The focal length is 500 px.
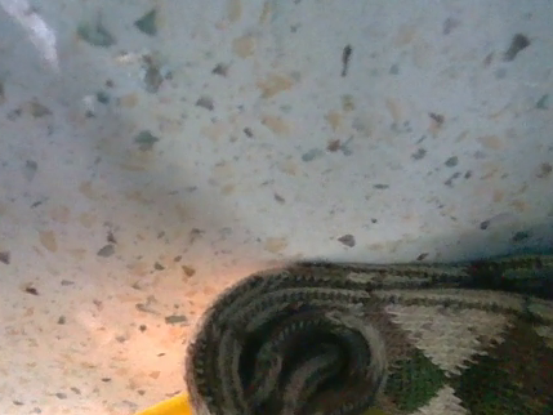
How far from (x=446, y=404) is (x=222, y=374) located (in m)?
0.046

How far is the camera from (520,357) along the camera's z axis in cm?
8.5

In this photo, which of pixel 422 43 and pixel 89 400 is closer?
pixel 422 43

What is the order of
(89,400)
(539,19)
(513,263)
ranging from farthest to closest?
(89,400) > (513,263) > (539,19)

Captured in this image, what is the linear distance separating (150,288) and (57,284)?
1.6cm

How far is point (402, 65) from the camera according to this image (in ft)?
0.209

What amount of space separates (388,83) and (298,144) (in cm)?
1.4

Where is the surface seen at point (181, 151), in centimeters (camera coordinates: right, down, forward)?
(-1.3, -0.8, 6.9)

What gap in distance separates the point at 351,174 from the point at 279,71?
0.019 meters

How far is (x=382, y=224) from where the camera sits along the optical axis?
0.080 m

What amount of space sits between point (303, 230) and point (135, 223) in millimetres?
26

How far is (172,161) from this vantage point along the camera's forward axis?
70 mm

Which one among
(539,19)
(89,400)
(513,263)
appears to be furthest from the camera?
(89,400)

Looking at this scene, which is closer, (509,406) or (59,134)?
(59,134)

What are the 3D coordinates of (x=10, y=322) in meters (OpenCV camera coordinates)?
(-0.049, 0.021, 0.089)

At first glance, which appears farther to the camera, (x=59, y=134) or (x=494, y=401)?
(x=494, y=401)

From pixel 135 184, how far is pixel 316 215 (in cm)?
2.7

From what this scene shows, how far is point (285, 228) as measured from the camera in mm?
79

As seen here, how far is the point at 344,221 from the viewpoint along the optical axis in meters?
0.079

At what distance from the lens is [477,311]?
0.273ft

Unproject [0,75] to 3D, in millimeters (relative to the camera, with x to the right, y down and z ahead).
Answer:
(-34, -16, 60)

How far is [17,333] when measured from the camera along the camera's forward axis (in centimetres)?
9.1

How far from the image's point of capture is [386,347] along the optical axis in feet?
0.275
